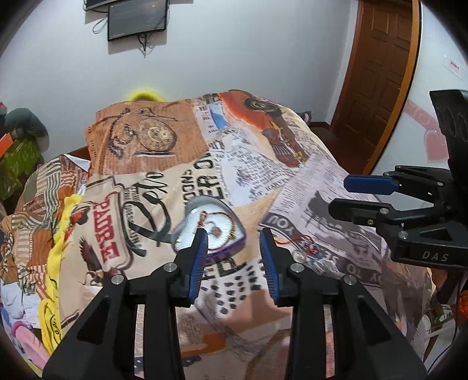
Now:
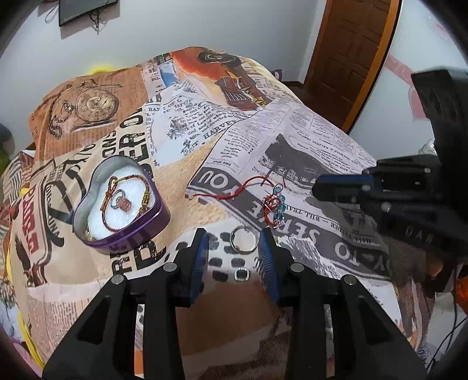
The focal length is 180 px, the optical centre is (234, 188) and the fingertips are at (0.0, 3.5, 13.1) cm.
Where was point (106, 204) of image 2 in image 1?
[198, 229]
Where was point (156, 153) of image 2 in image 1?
[229, 196]
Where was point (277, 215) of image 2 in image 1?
[314, 245]
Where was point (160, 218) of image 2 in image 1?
[241, 244]
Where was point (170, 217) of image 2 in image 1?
[245, 243]
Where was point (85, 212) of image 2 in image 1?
[177, 233]
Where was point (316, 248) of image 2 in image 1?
[336, 267]
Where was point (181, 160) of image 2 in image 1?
[250, 204]
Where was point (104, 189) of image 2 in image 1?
[194, 218]
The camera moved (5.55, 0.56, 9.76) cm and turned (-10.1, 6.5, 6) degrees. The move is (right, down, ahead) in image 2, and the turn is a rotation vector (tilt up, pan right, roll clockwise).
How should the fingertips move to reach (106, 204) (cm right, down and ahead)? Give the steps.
In image 1: (198, 229)
Lens distortion: too large to triangulate
Depth by eye ≈ 14.6 cm
Right of the camera ≈ -12.8 cm
Down from the camera ≈ 1.6 cm
From the fingertips = (right, down, depth) − fingertips = (-12.8, 1.6, 14.6) − (0.0, 3.5, 13.1) = (-12.8, -1.9, 1.5) cm
Between the fingers? no
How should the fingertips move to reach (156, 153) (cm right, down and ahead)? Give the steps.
In image 1: (229, 196)
Lens distortion: too large to triangulate
Depth by eye ≈ 21.3 cm
Right of the camera ≈ -10.0 cm
Down from the camera ≈ -4.5 cm
From the fingertips = (right, down, depth) − fingertips = (-10.0, -4.5, 21.3) − (0.0, 3.5, 13.1) = (-10.0, -8.0, 8.2) cm
Between the fingers? no
